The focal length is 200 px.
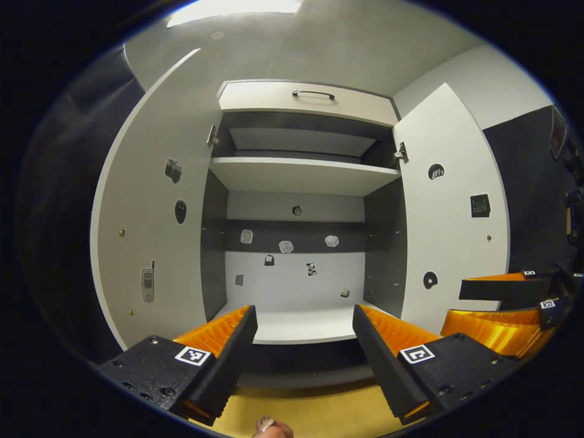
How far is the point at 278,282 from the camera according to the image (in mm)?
663

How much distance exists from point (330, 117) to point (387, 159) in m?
0.213

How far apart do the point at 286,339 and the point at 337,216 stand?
1.604 ft

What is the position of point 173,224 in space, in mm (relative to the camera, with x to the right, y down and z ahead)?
(-180, 9, 256)

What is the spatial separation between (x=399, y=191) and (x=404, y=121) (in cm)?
21.4

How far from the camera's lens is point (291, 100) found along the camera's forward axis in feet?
1.360

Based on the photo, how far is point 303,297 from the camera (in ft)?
2.165

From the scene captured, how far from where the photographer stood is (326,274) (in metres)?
0.670

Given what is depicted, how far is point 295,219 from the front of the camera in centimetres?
68.2

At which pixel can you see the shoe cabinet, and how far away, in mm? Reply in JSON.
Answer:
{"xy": [304, 100], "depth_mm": 417}

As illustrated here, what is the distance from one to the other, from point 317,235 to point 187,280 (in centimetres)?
48.1

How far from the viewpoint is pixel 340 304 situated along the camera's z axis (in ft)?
2.105

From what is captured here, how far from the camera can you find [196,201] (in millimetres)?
346

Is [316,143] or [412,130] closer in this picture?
[412,130]

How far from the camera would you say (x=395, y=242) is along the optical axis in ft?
1.535

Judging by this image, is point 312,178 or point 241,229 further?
point 241,229

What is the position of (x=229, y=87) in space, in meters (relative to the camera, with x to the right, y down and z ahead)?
(-0.188, -0.427, 0.415)

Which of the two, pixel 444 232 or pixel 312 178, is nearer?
pixel 444 232
